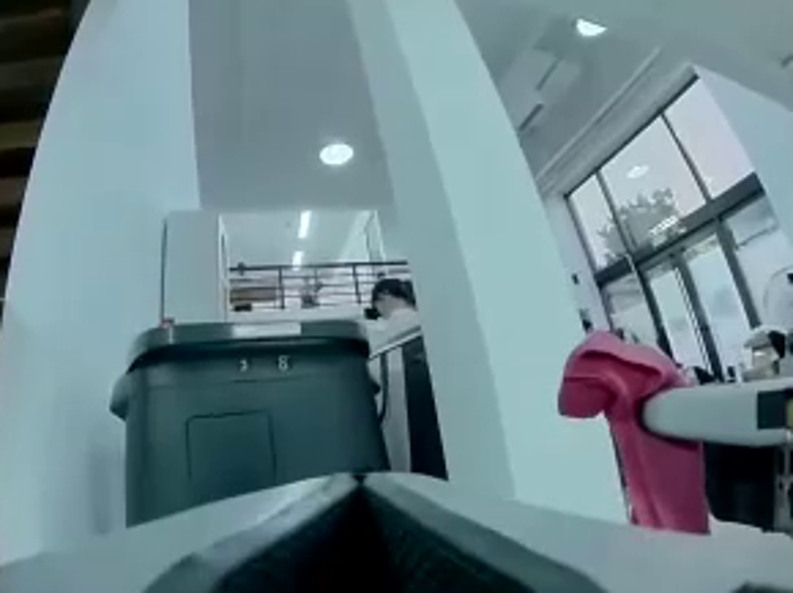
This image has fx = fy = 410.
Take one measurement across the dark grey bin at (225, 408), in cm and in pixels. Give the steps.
True span: about 52.2 cm
Opposite edges: (126, 430), (374, 388)
Span in pixels = sqrt((374 - 126)^2 + (430 - 388)^2) = 252 px
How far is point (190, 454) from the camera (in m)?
0.689
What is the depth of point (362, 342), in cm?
91.3
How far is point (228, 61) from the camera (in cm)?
357.7
